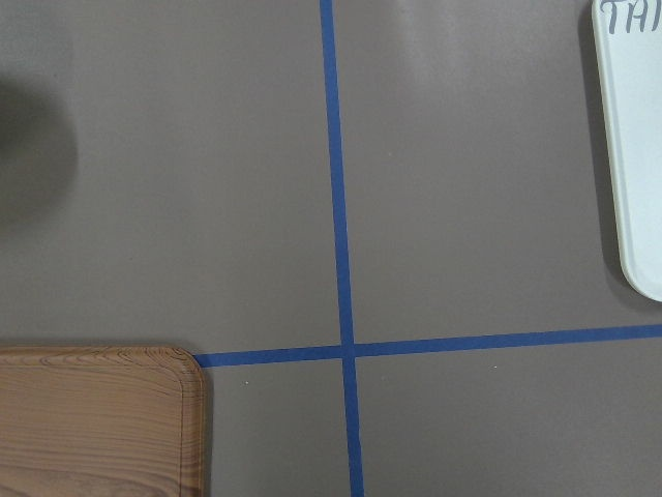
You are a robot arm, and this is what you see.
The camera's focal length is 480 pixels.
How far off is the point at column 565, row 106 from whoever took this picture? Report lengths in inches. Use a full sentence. The point at column 565, row 106 is at a depth of 15.2 inches.
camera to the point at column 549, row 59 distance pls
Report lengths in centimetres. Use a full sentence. In this image, the depth of the point at column 549, row 59 is roughly 39.1 centimetres.
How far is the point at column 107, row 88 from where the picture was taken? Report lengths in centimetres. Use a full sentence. Relative to the camera, the point at column 107, row 88 sits at a depth of 38.4 centimetres.
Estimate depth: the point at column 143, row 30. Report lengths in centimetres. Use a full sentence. The point at column 143, row 30 is at a depth of 38.9 centimetres.
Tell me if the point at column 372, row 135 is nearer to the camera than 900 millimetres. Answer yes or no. Yes
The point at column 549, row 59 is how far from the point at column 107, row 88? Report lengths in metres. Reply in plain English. Straight-line distance, the point at column 107, row 88 to the point at column 549, row 59: 0.358 metres.
